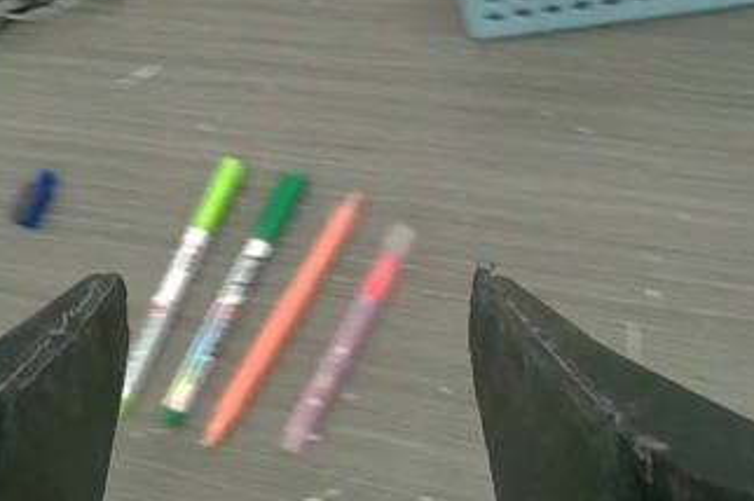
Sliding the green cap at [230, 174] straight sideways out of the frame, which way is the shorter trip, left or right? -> left
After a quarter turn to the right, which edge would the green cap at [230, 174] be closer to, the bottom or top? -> top
